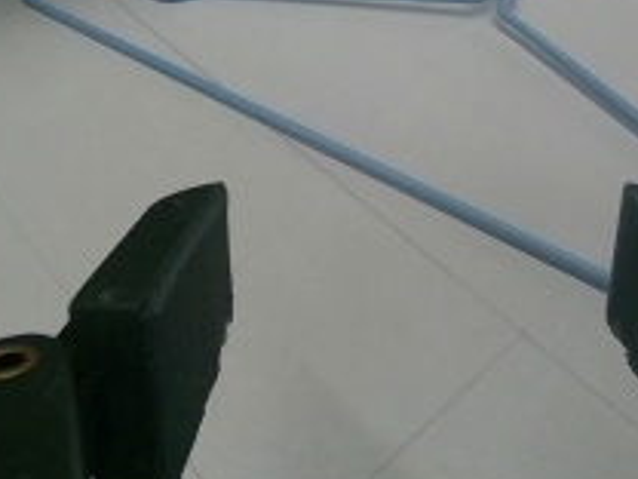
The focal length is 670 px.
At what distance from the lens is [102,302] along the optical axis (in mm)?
72

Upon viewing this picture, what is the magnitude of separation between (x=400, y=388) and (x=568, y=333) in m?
0.05

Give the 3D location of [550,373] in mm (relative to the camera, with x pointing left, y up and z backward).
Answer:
(-65, -37, -184)

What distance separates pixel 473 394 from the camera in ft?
0.60

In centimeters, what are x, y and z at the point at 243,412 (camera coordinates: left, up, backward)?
(2.0, -4.7, -18.7)

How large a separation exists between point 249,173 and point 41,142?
8.4 cm

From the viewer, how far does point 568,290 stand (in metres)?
0.20

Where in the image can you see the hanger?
[323, 142]

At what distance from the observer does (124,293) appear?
7.3 cm

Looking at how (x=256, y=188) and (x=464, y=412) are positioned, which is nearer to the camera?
(x=464, y=412)

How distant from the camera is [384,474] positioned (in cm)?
17.4

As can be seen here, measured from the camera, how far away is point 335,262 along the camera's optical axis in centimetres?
21.3

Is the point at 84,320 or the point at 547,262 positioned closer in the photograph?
the point at 84,320

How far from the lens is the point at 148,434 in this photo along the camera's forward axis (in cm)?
7.4

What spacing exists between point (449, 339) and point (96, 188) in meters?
0.14

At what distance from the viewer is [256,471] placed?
178mm

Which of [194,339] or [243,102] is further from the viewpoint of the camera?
[243,102]

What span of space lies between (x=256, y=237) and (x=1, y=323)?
0.268ft
